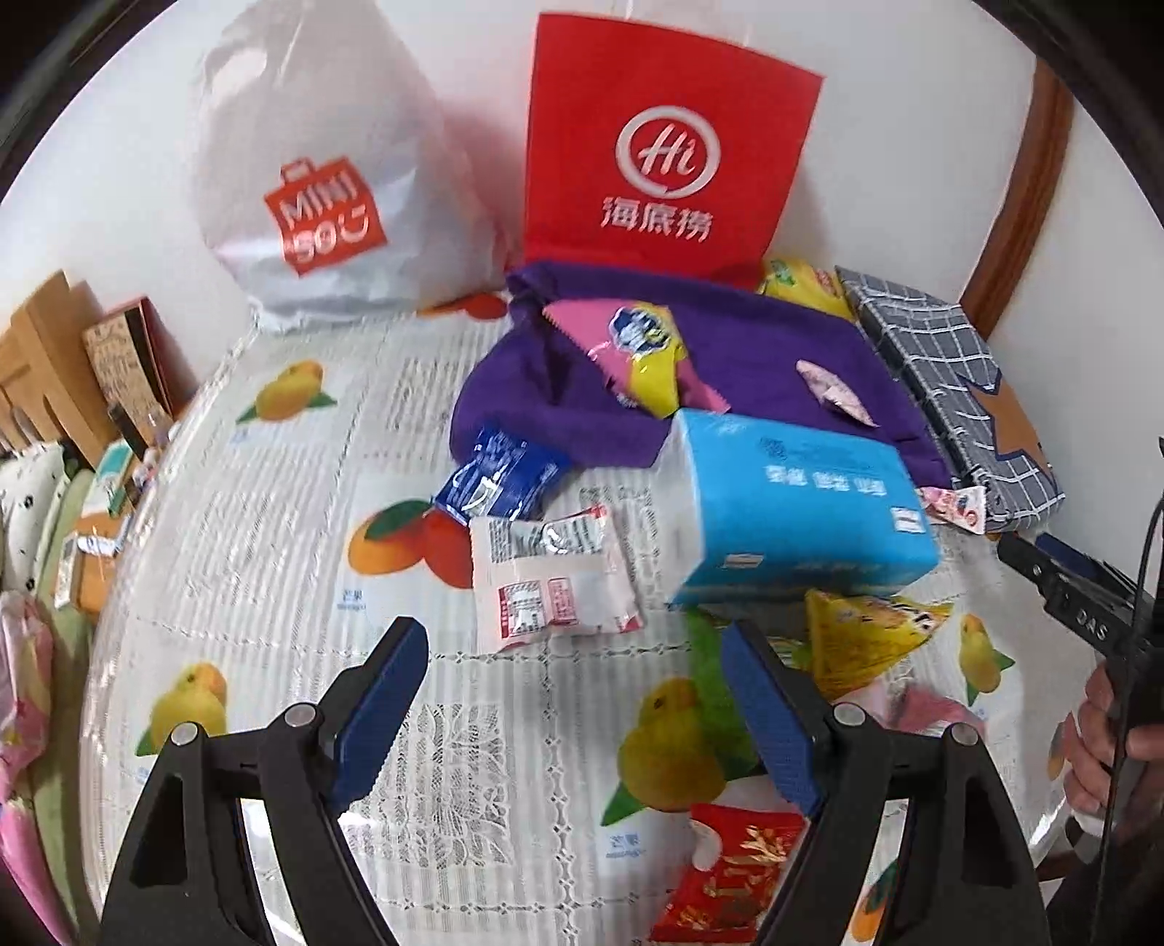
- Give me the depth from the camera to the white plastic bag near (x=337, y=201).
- That's 24.4 cm.
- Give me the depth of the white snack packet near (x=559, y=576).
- That's 20.6 cm.
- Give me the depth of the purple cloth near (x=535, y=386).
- That's 26.2 cm.
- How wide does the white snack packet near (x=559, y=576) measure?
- About 7.5 cm.
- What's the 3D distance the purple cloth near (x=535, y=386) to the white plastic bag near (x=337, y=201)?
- 22.2 cm
